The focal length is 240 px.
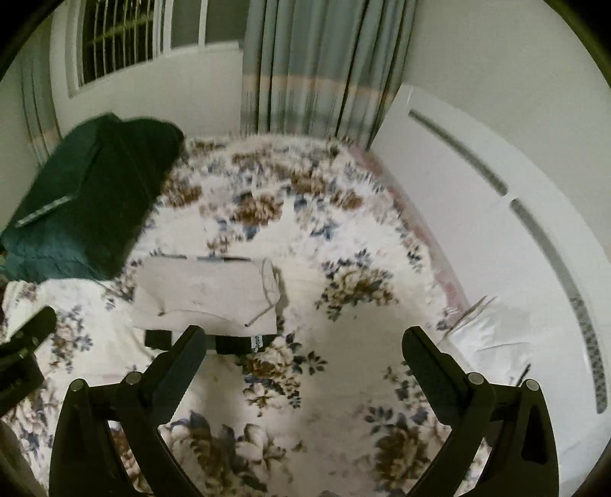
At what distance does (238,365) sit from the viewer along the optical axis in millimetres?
441

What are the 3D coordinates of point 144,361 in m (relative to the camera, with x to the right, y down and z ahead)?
(-0.340, 0.220, 0.395)

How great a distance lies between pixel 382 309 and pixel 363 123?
109.9cm

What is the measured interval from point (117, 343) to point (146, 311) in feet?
0.512

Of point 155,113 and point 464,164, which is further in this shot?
point 155,113

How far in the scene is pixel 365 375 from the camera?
1.506 ft

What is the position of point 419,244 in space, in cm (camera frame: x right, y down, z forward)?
(37.9, -4.7, 70.1)

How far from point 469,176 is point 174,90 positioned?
1516 mm

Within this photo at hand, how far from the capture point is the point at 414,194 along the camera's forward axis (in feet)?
2.947

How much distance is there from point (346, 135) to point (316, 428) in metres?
1.353

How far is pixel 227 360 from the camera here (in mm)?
442

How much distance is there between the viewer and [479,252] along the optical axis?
59.1 centimetres

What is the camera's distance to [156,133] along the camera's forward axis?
2.328 feet

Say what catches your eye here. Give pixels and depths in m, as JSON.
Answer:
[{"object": "white headboard", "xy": [496, 213], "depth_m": 0.523}]

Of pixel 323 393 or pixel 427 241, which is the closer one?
pixel 323 393

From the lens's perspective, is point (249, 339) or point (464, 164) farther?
point (464, 164)

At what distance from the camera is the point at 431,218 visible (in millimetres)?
804

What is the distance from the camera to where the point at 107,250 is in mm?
466
